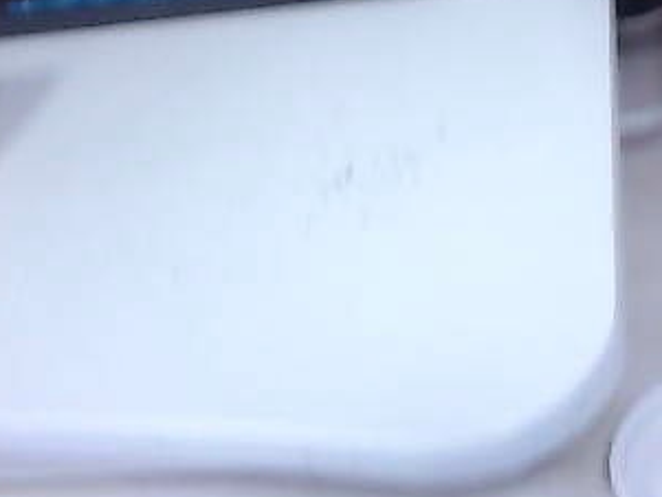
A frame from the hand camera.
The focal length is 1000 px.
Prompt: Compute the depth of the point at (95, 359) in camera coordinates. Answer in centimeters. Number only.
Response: 32.5

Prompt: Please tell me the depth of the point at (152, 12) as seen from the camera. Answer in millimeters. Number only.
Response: 507

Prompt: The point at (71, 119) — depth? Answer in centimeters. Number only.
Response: 45.4

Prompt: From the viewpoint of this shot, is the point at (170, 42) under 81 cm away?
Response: yep

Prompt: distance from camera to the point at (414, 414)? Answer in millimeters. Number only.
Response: 270

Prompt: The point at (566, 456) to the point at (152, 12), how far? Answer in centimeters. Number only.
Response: 31.2

